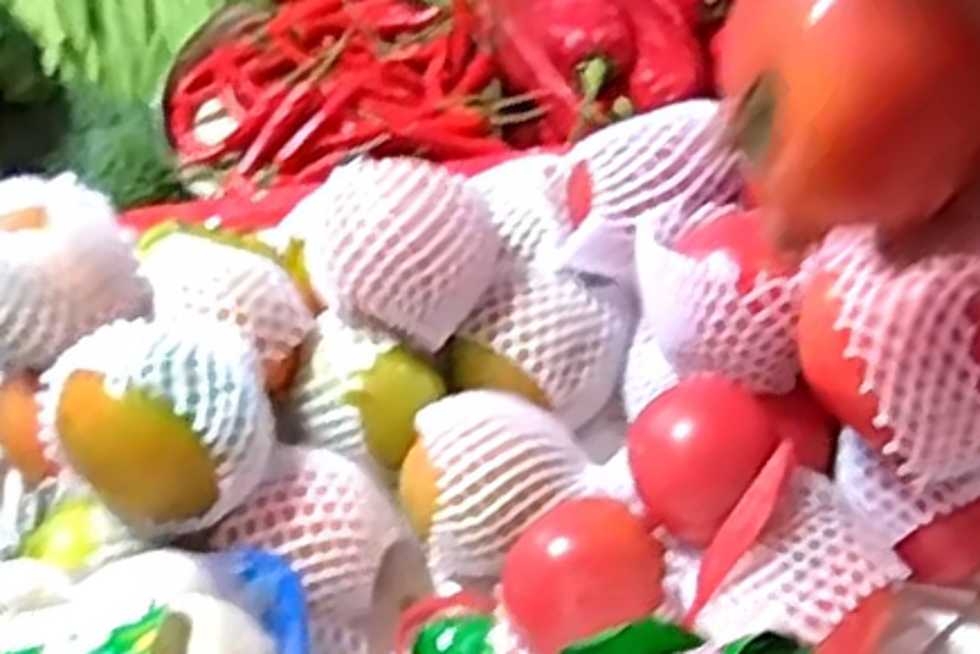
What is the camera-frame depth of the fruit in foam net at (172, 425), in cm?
51.0
